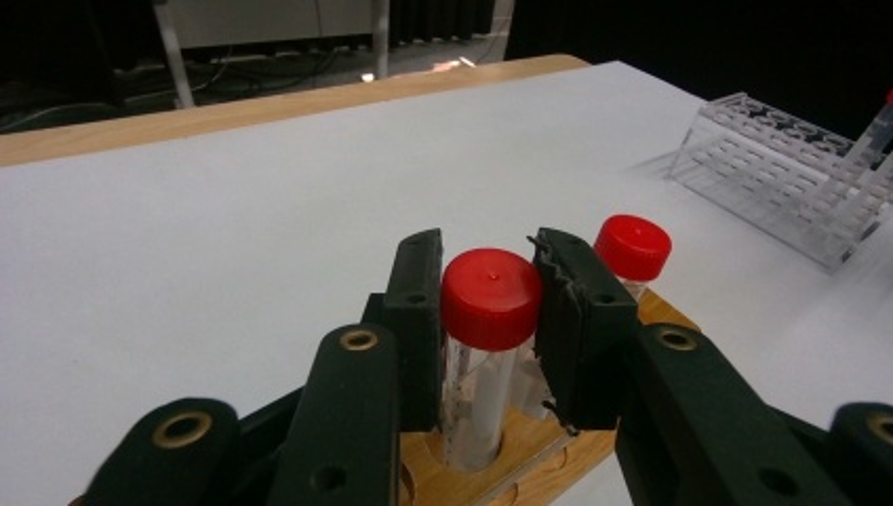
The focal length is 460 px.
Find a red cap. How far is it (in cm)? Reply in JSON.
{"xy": [491, 289], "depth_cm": 8.4}
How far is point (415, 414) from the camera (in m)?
0.081
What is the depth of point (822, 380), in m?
0.273
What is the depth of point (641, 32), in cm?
123.5
